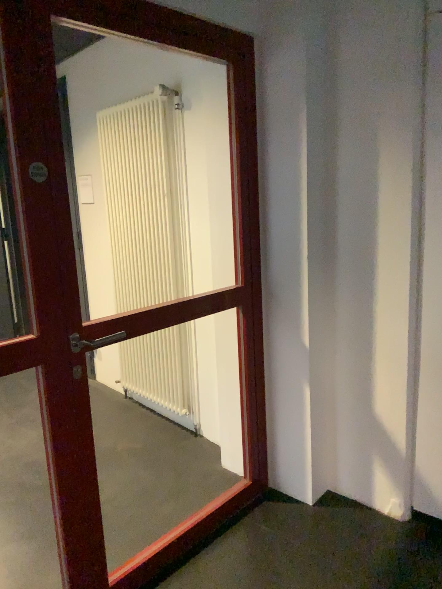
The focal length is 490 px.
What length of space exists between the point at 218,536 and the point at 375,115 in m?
1.94

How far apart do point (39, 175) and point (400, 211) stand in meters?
1.39

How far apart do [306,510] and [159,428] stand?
1.26 metres

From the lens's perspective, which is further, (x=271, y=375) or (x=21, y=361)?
(x=271, y=375)

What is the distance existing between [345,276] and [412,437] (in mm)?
767

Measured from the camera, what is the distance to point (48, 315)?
1.54 metres

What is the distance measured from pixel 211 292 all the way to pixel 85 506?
1.06 meters

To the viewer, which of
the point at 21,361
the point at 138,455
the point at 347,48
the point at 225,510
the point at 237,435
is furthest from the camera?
the point at 138,455

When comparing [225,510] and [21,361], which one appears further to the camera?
[225,510]

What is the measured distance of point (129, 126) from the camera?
3068 mm

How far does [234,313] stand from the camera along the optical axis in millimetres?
2377

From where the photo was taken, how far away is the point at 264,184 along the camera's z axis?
2.25 meters

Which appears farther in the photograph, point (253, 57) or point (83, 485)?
point (253, 57)

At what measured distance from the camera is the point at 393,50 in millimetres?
1934

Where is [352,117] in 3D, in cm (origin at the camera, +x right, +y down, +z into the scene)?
(56, -73, 209)

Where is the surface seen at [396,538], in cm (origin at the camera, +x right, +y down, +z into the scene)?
(76, 108, 212)

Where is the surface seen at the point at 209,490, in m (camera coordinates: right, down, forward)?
(-0.05, 1.05, 2.55)

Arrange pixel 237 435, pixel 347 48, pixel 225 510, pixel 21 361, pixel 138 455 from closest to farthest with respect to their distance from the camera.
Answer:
pixel 21 361 → pixel 347 48 → pixel 225 510 → pixel 237 435 → pixel 138 455

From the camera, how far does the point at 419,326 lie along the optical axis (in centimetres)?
205

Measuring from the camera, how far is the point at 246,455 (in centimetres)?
250

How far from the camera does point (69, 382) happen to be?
5.26 feet

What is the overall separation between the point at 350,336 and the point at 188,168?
132cm

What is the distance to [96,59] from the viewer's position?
137 inches
